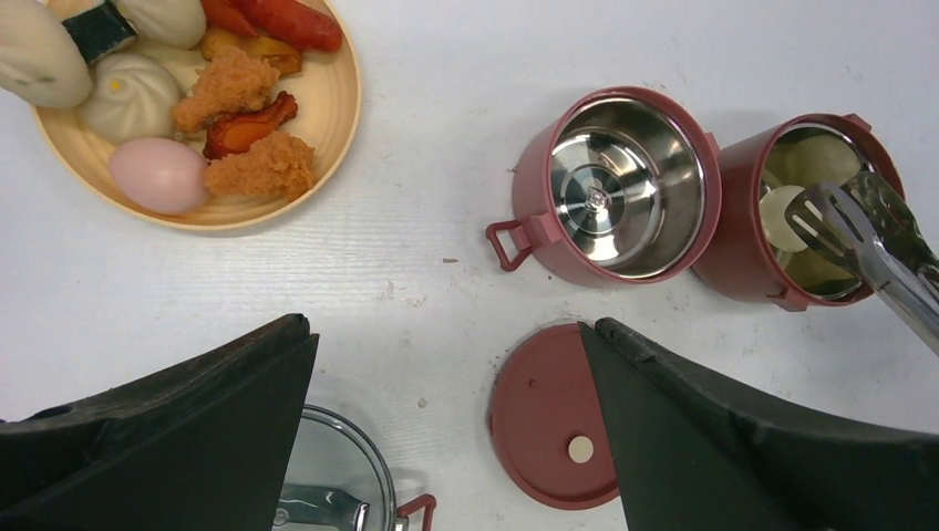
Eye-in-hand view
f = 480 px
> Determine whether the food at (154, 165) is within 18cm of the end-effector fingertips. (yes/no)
No
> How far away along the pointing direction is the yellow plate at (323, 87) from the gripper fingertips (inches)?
9.6in
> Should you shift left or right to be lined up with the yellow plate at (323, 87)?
Left
